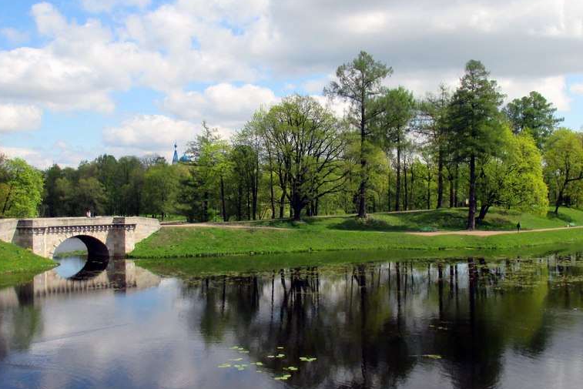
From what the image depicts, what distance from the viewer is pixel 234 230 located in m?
52.4

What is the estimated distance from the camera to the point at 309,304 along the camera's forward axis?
27165 millimetres

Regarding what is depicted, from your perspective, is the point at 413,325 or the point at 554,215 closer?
the point at 413,325

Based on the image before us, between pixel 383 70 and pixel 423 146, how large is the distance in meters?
14.6

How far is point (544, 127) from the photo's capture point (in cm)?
7656

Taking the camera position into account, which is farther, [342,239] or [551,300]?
[342,239]

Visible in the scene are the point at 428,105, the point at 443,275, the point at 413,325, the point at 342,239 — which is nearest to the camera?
the point at 413,325

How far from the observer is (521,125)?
77.3 metres

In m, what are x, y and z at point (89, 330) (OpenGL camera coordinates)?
(-8.94, -6.03, -22.94)

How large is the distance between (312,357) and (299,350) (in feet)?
3.05

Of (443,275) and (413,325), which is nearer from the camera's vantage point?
(413,325)

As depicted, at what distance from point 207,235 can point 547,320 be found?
34.6 m

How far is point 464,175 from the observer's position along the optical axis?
6134 centimetres

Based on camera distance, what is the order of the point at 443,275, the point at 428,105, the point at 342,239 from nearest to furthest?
the point at 443,275
the point at 342,239
the point at 428,105

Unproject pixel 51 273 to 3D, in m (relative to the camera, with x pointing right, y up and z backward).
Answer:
(-18.00, -5.99, -39.17)

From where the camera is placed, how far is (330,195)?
72.1 metres

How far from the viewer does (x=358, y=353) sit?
1849 cm

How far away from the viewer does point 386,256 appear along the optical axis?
4666 centimetres

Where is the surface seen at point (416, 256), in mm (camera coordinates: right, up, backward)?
(11520, -5684, -46239)

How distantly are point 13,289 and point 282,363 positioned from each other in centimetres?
2246

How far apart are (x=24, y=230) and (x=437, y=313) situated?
34.0 metres

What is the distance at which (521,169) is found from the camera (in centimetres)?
6058

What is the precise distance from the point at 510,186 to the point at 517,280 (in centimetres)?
3069
